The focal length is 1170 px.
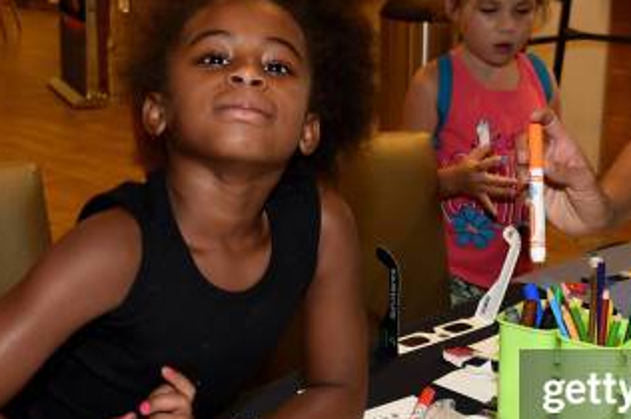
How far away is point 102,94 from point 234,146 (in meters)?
5.35

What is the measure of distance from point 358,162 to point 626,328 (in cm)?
80

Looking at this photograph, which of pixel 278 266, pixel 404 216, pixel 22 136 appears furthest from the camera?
pixel 22 136

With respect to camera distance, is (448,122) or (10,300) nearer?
(10,300)

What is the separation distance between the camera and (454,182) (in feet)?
6.78

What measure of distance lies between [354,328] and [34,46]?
7.43m

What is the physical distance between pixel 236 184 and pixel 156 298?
16 centimetres

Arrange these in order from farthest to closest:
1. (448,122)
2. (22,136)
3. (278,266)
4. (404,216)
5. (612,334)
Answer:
(22,136), (448,122), (404,216), (278,266), (612,334)

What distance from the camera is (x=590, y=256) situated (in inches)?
65.2

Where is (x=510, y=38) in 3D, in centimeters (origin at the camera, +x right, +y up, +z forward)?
(40, 35, 238)

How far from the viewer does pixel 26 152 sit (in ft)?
17.5

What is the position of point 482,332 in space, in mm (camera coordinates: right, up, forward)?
(211, -155, 1467)

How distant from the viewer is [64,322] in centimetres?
117

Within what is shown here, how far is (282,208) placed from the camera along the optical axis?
1385 millimetres

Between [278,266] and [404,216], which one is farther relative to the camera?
[404,216]

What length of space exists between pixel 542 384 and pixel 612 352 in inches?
3.3

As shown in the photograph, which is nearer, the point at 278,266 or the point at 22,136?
the point at 278,266

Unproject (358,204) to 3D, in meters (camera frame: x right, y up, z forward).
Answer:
(0.07, 0.01, 1.91)

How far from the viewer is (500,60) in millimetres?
2404

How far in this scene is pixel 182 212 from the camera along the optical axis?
130 cm

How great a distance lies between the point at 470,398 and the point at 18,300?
483mm

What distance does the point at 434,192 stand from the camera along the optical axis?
201cm

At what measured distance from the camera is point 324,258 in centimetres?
139
